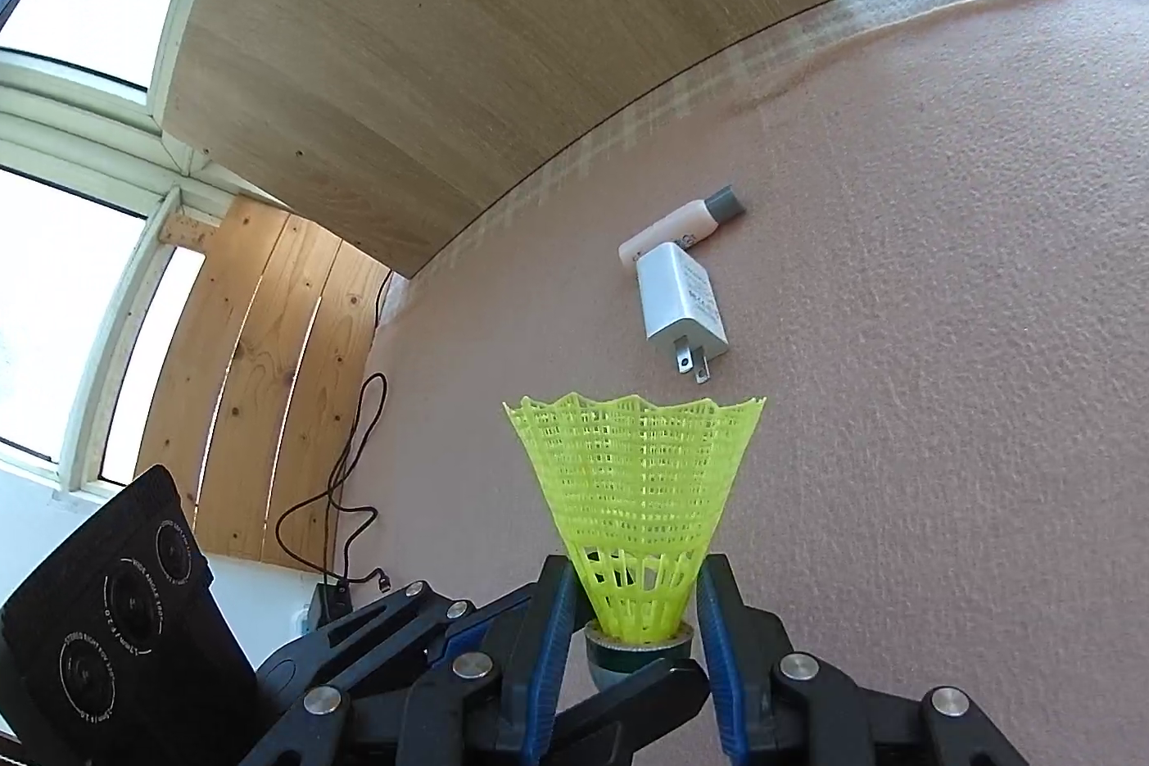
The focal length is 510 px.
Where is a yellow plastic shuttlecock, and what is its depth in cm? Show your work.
Pixel: (633, 476)
Opposite edges: (629, 641), (635, 396)
Size in pixels = √((635 − 629)² + (641 − 396)²) = 245 px
Real size ≈ 6.0 cm
Depth = focal length × real size / size in pixels = 510 × 6.0 / 245 = 12.5 cm
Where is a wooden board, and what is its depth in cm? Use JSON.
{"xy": [392, 47], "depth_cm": 28.1}
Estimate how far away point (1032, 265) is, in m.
0.14
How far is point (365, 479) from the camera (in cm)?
49.2
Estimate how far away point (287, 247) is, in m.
0.52
